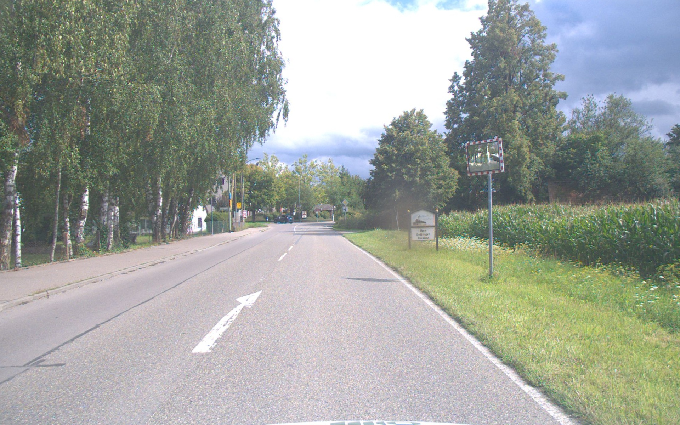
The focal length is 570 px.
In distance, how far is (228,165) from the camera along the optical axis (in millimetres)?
29272

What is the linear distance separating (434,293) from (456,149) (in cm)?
4987

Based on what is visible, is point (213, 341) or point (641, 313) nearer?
point (213, 341)

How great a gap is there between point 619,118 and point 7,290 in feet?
199

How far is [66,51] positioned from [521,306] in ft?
29.3

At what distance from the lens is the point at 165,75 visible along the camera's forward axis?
60.8 ft

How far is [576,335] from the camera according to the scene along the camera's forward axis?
22.4 ft

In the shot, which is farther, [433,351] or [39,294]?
[39,294]

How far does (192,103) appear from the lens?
25362 millimetres

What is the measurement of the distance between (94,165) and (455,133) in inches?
1787

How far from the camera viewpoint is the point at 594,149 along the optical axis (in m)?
57.9

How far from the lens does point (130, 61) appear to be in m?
14.3

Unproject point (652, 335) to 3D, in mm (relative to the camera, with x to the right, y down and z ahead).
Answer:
(3860, 1518, 7201)

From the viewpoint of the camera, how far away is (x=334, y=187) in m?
72.5

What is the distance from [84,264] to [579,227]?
1562 centimetres

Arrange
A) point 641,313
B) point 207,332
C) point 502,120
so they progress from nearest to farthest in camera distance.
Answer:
point 207,332
point 641,313
point 502,120

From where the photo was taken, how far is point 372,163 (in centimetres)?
5089

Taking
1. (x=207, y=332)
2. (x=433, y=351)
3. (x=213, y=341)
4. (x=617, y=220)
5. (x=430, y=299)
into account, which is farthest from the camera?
(x=617, y=220)

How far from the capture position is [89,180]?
18.4 m

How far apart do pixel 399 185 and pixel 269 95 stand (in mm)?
17695

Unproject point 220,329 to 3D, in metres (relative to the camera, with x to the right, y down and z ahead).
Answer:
(-1.63, 1.50, 7.47)

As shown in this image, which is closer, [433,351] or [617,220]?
[433,351]

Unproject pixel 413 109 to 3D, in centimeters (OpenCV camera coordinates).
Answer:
(608, -848, 5096)
